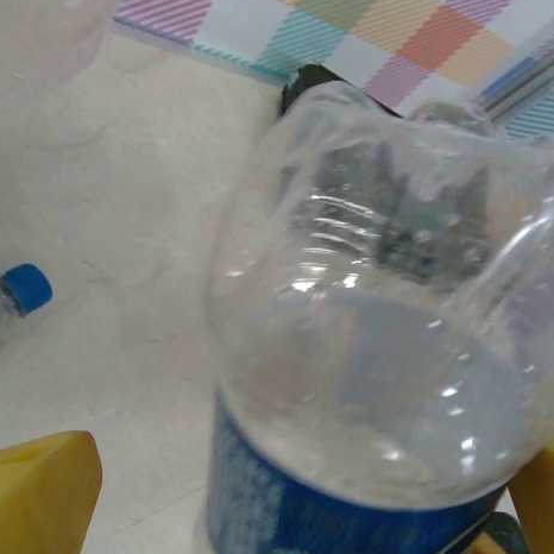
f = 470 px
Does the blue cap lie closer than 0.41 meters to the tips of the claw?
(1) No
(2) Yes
(2)

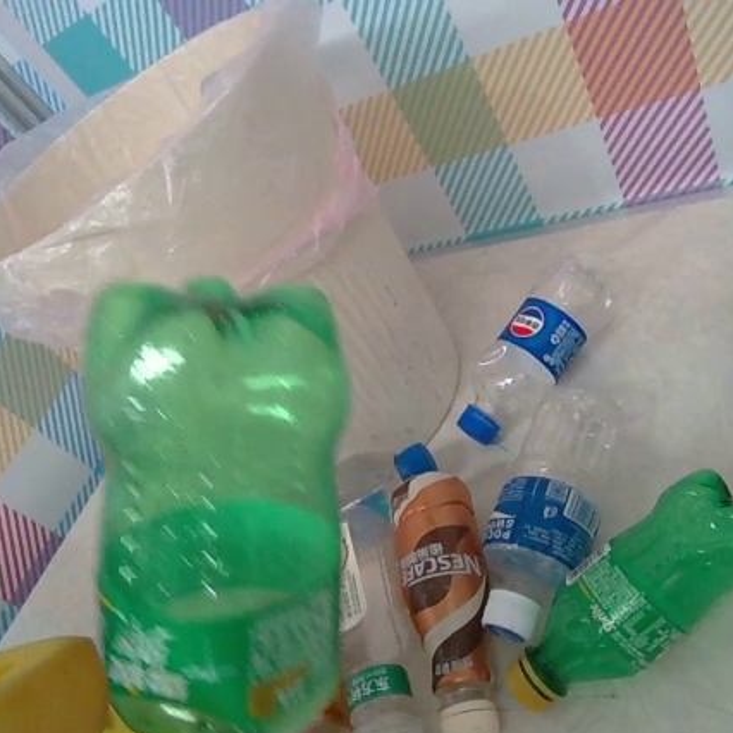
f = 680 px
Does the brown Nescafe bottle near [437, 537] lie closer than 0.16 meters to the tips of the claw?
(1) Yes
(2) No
(2)

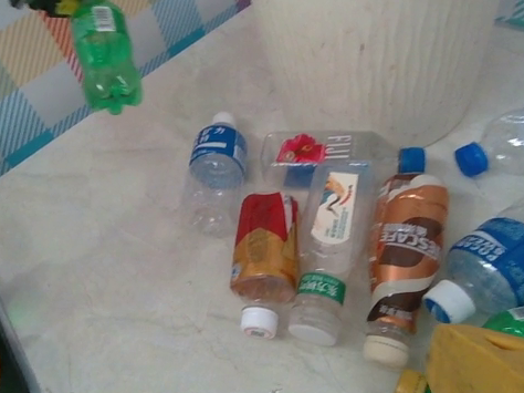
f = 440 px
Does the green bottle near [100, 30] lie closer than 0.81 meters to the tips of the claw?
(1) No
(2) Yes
(2)

